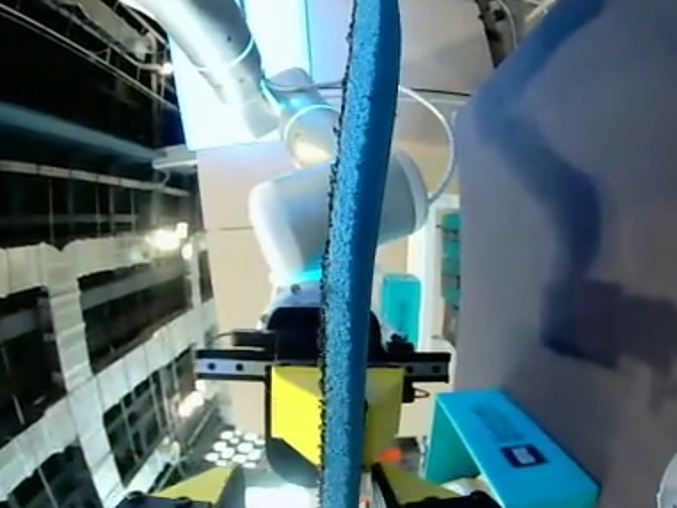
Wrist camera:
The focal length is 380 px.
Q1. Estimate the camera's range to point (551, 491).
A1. ~0.32 meters.

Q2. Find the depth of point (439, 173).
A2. ~1.99 meters.

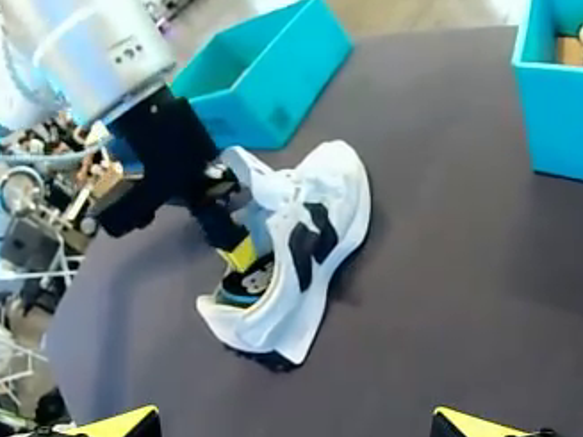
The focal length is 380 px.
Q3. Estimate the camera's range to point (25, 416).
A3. ~2.51 meters.

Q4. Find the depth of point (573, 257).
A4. ~0.28 meters.

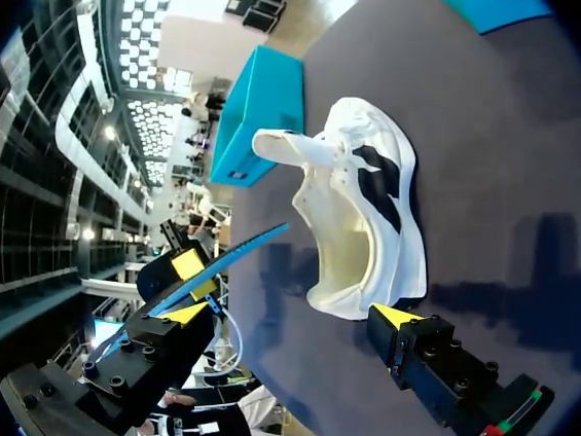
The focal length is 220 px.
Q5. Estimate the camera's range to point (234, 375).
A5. ~2.79 meters.

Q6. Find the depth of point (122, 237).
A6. ~5.62 meters.

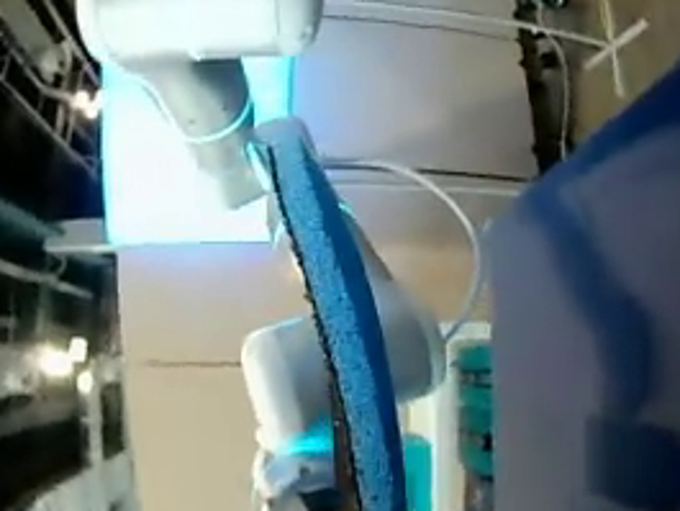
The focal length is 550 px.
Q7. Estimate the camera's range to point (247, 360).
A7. ~0.47 meters.

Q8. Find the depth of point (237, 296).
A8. ~2.11 meters.

